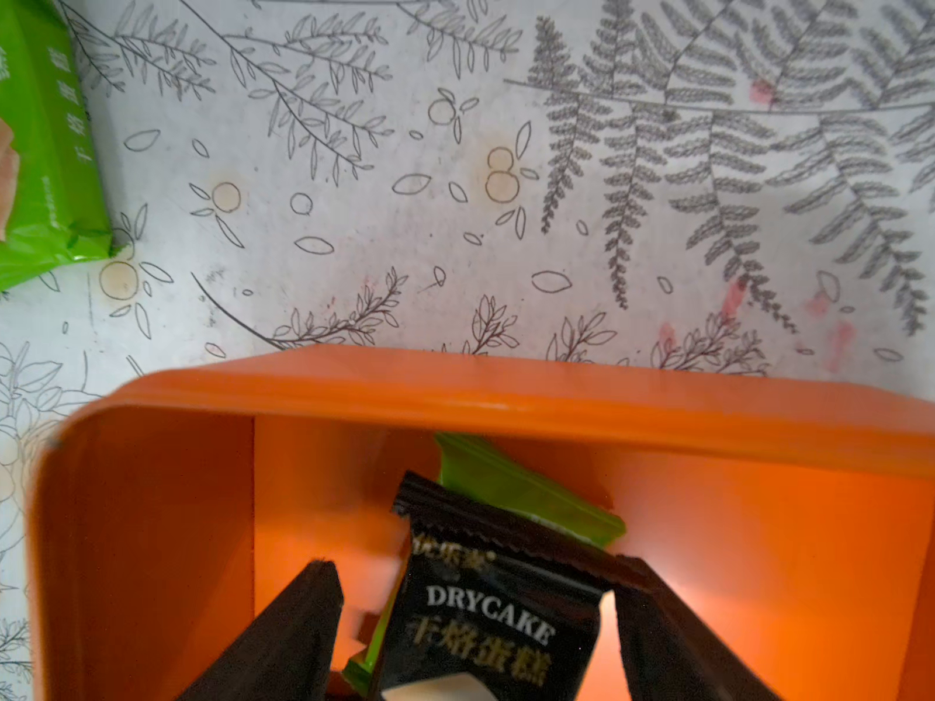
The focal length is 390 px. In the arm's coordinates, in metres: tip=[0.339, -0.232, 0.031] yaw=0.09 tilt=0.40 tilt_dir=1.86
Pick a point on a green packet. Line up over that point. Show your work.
Green packet: at (18, 183)
Going straight down, the gripper lands at: (467, 575)
Offset right in the picture: about -0.119 m
Offset up in the picture: about 0.092 m
Picture right, in the arm's axes = (cos(yaw), sin(yaw)) = (cos(0.09), sin(0.09)) = (0.996, 0.090)
Picture up, in the arm's axes = (-sin(yaw), cos(yaw)) = (-0.090, 0.996)
Move = offset right * picture right + offset up * picture up = -0.119 * (0.996, 0.090) + 0.092 * (-0.090, 0.996) = (-0.127, 0.081) m
Goal = tip + move = (0.339, -0.232) + (-0.127, 0.081) = (0.212, -0.151) m
Length of the move = sqrt((-0.127)^2 + 0.081^2) = 0.151 m
Already lined up (within 0.02 m)? 0.151 >= 0.02, so no
